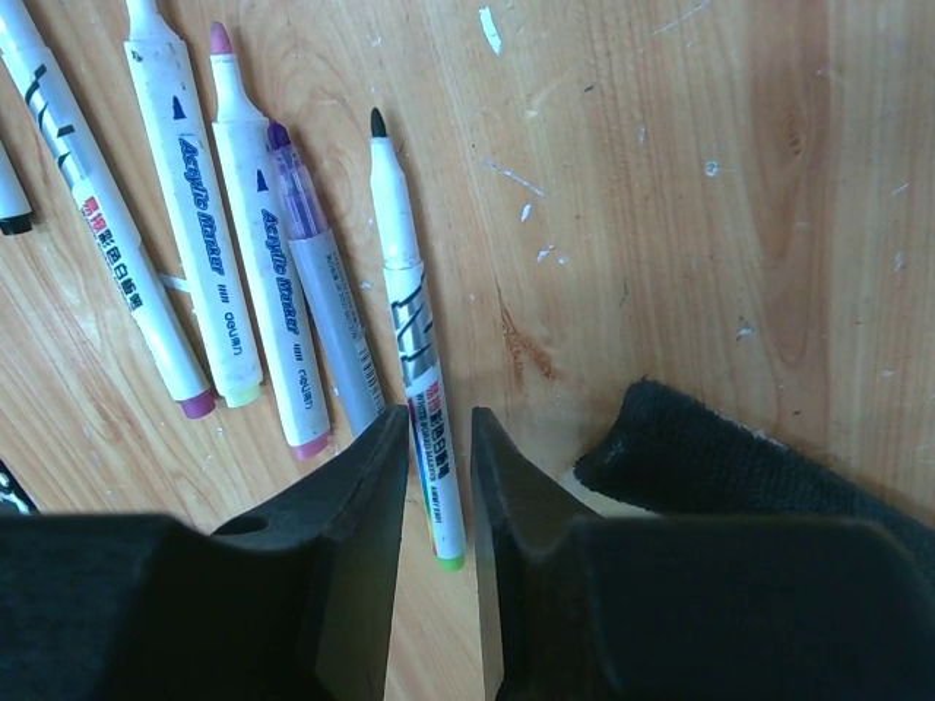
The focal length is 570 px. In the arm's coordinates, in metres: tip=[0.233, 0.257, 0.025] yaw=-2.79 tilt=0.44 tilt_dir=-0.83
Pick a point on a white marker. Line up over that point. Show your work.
White marker: at (157, 54)
Going straight down, the gripper lands at: (440, 415)
Gap right in the image ≈ -0.061 m
Gap up in the image ≈ 0.086 m
Image right, in the arm's axes = (cos(yaw), sin(yaw)) = (cos(-2.79), sin(-2.79)) = (-0.939, -0.344)
Image up, in the arm's axes = (-sin(yaw), cos(yaw)) = (0.344, -0.939)
Move = gap right · image right + gap up · image up = -0.061 · (-0.939, -0.344) + 0.086 · (0.344, -0.939) = (0.087, -0.060) m
New position = tip + move = (0.233, 0.257) + (0.087, -0.060) = (0.320, 0.197) m
Distance to move = √(0.087² + (-0.060)²) = 0.106 m
Lined up to begin with (within 0.02 m)? 0.106 ≥ 0.02, so no
